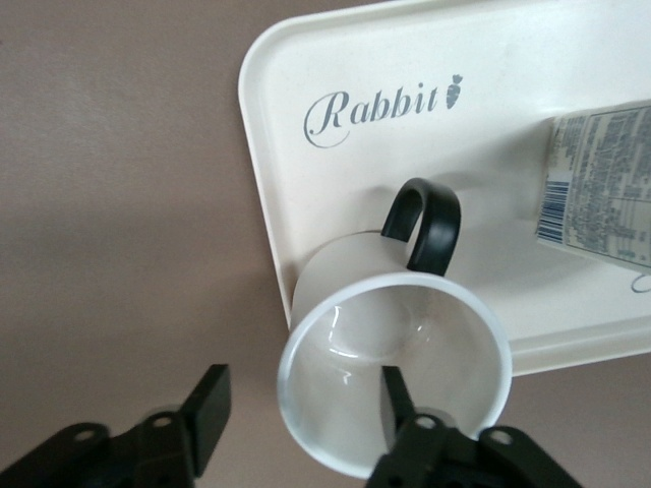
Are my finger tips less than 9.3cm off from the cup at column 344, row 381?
yep
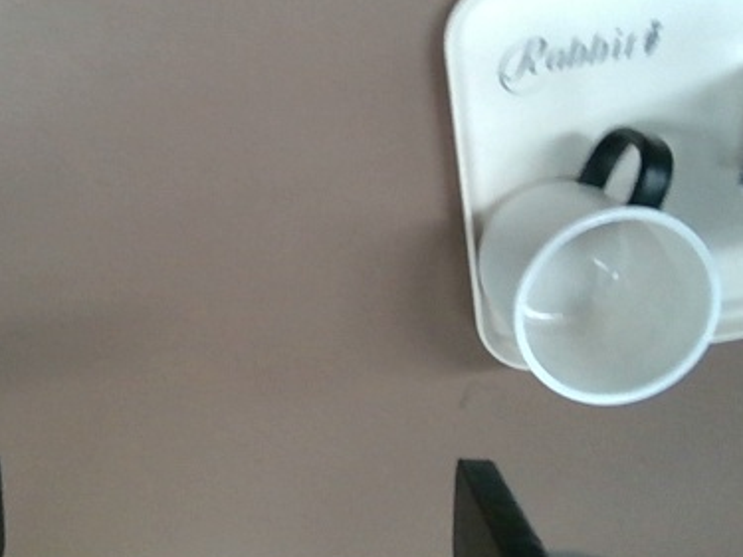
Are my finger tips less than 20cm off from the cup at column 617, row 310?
nope
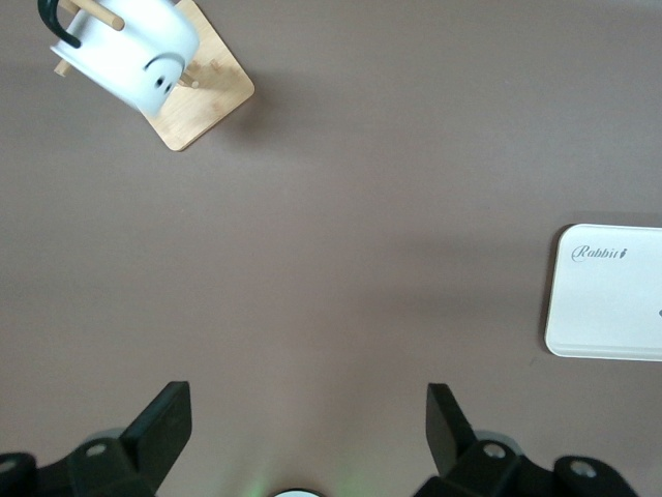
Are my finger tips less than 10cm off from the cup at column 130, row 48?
nope
